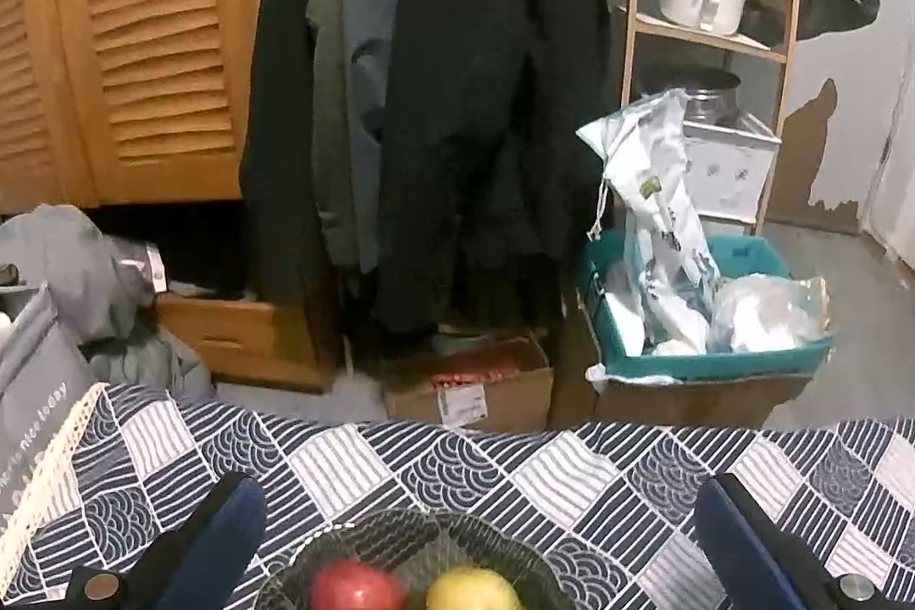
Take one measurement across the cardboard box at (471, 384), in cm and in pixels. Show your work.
Actual size ~ 29.0 cm
Opposite edges: (382, 384), (551, 384)
Size in the image = 551 - 382 = 169 px
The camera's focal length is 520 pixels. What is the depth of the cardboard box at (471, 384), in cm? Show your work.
Depth = focal length * actual size / size in the image = 520 * 29.0 / 169 = 89.2 cm
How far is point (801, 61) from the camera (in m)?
1.299
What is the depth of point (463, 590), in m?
0.322
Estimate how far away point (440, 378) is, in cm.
86.8
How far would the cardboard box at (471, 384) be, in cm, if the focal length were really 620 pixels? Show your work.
Depth = focal length * actual size / size in the image = 620 * 29.0 / 169 = 106.4 cm
